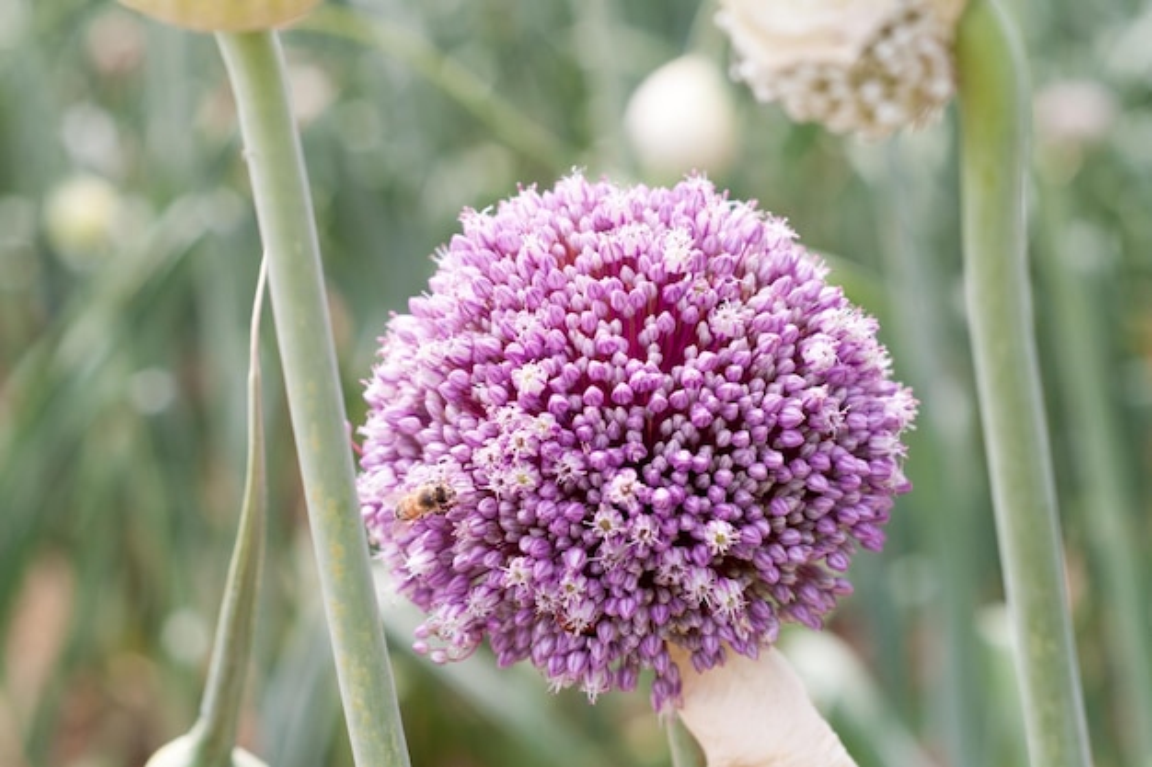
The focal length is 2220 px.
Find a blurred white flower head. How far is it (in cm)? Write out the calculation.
Location: (683, 118)
Opposite edges: (670, 177), (694, 56)
Span in pixels = sqrt((694 - 670)^2 + (177 - 56)^2) = 123 px
Physical span ≈ 5.0 cm
Depth = focal length * physical span / span in pixels = 2220 * 5.0 / 123 = 90.2 cm
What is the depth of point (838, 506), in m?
0.45
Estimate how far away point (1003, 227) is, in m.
0.49
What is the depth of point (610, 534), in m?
0.43
